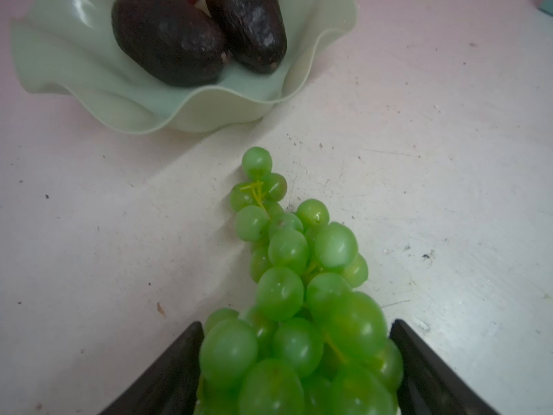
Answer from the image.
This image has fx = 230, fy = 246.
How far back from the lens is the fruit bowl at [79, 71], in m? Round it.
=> The estimated depth of the fruit bowl at [79, 71] from the camera is 0.17 m.
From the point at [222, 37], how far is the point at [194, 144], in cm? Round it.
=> The real-world distance between the point at [222, 37] and the point at [194, 144] is approximately 8 cm.
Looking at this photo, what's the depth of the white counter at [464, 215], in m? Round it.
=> The distance between the lens and the white counter at [464, 215] is 0.15 m.
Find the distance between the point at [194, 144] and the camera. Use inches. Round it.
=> The point at [194, 144] lies at roughly 7 in from the camera.
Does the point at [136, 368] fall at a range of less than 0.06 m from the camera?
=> No.
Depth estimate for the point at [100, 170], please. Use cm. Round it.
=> The z-distance from the camera to the point at [100, 170] is 19 cm.
